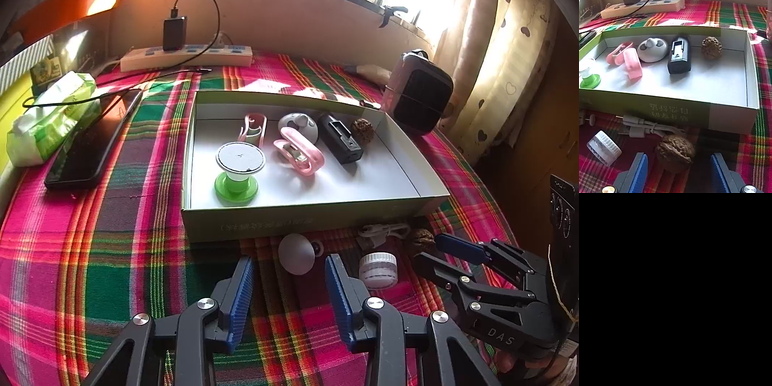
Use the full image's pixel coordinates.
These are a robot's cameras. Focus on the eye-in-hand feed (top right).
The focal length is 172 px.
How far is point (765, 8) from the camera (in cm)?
39.0
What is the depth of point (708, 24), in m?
0.305
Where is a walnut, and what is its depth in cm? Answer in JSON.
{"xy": [675, 152], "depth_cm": 11.7}
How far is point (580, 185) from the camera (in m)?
0.127
